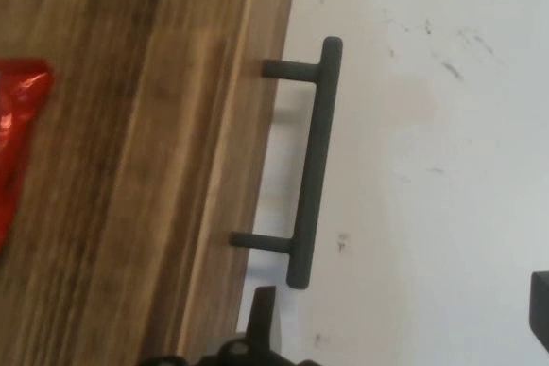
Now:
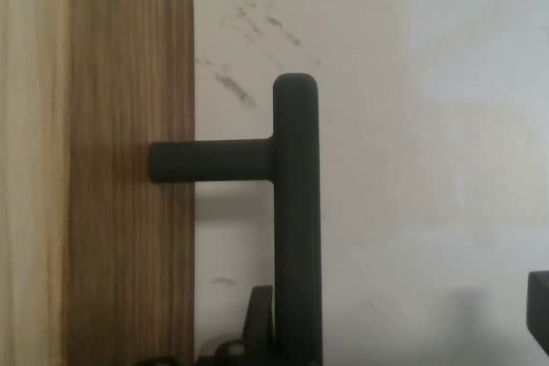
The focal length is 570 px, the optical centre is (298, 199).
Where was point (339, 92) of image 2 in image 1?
[512, 79]
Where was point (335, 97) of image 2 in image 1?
[510, 82]
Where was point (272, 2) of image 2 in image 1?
[478, 29]
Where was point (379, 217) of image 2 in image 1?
[529, 148]
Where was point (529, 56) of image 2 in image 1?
out of view
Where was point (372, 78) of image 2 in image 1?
[532, 74]
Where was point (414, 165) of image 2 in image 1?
out of view
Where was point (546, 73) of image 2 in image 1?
out of view
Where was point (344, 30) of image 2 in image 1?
[518, 48]
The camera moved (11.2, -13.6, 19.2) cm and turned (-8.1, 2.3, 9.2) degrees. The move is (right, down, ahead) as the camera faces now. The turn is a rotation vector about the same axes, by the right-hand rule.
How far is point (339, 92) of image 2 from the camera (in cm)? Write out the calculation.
Same point in image 1: (512, 79)
Lens distortion: small
Corrected for the turn = (512, 79) rotated by (8.1, -2.3, -9.2) degrees = (466, -38)
Disparity in y = -38 - 92 = -130 px
Pixels from centre = -38 - 199 = -237 px
Depth = (focal length * move down - pixels from centre * move ahead) / disparity = (570 * (-13.6) - (-237) * 19.2) / (-130) = (-7752 - (-4550.4)) / (-130) = -3201.6 / (-130) = 24.6 cm
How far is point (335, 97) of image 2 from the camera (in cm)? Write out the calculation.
Same point in image 1: (510, 82)
Lens distortion: small
Corrected for the turn = (510, 82) rotated by (8.1, -2.3, -9.2) degrees = (465, -35)
Disparity in y = -35 - 97 = -132 px
Pixels from centre = -35 - 199 = -234 px
Depth = (focal length * move down - pixels from centre * move ahead) / disparity = (570 * (-13.6) - (-234) * 19.2) / (-132) = (-7752 - (-4492.8)) / (-132) = -3259.2 / (-132) = 24.7 cm
